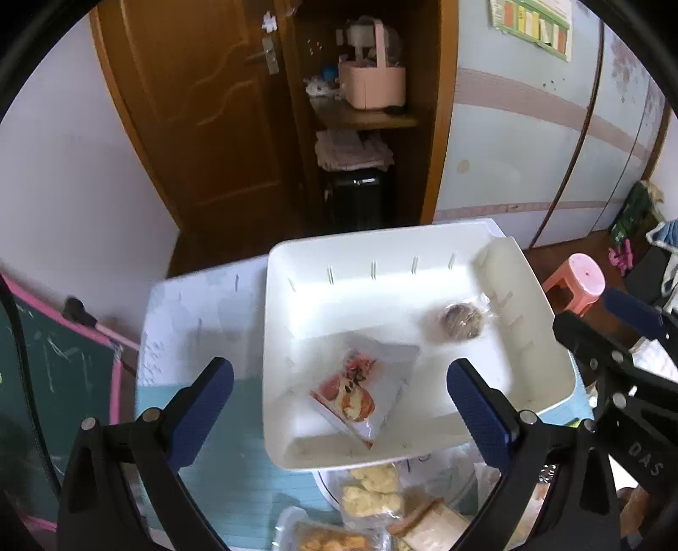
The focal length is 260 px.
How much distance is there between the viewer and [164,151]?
1.003 metres

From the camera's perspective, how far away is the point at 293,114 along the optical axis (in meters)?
1.037

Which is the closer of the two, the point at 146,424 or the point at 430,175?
the point at 146,424

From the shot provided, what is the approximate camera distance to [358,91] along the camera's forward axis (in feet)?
2.055

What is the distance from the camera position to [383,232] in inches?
11.92

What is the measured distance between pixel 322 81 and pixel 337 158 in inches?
14.85

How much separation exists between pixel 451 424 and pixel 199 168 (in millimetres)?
1481

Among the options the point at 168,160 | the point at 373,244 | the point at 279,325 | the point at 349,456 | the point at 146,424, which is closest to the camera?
the point at 146,424

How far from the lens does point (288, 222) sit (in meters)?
1.425

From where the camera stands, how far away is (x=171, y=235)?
1.313 meters

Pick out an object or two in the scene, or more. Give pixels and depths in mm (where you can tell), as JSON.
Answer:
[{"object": "white tray", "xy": [382, 254], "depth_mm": 333}, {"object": "green chalkboard", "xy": [51, 373]}]

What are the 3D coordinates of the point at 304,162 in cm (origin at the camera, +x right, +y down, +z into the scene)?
(-17.1, -64.9, 124.0)

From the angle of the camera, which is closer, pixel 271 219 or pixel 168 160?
pixel 168 160

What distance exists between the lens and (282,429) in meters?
0.218

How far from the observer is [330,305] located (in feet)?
1.158

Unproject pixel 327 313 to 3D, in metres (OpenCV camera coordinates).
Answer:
(-0.012, 0.034, 0.347)

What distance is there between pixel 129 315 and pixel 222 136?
948mm

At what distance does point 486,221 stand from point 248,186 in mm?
1264
